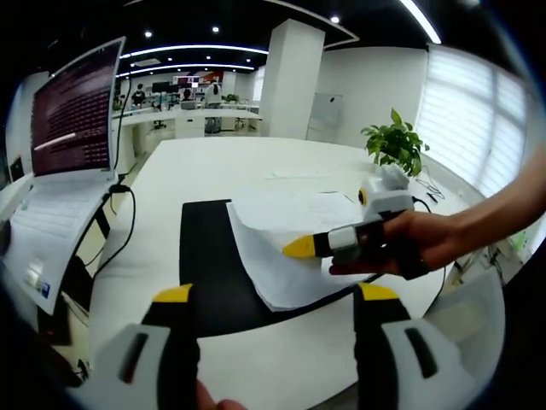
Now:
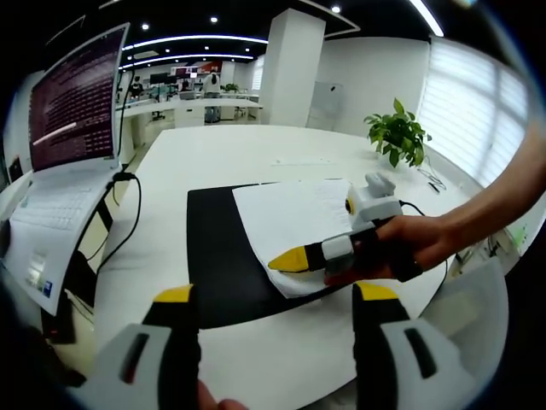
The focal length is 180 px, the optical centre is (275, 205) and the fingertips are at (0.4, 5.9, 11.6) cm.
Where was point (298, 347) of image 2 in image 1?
[297, 355]
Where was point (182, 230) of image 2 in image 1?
[176, 241]
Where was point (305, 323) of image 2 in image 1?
[304, 332]
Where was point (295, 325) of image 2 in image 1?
[295, 333]
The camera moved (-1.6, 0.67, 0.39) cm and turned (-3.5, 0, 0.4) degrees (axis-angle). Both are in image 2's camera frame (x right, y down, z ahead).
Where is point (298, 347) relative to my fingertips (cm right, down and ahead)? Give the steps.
Match in image 1: (297, 355)
Lens distortion: too large to triangulate
Depth ≈ 17.6 cm
Right of the camera ≈ 3.0 cm
Down from the camera ≈ 18.1 cm
Offset = (right, down, depth) − fingertips = (3.0, 18.1, 17.6) − (0.4, 5.9, 11.6) = (2.6, 12.2, 6.0) cm
If I closed now, would that point be between the fingertips? no
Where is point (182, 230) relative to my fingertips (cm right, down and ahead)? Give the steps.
Match in image 1: (176, 241)
Lens distortion: too large to triangulate
Depth ≈ 30.7 cm
Right of the camera ≈ -17.4 cm
Down from the camera ≈ 4.7 cm
Offset = (right, down, depth) − fingertips = (-17.4, 4.7, 30.7) − (0.4, 5.9, 11.6) = (-17.8, -1.2, 19.1) cm
If I closed now, would that point be between the fingertips? no
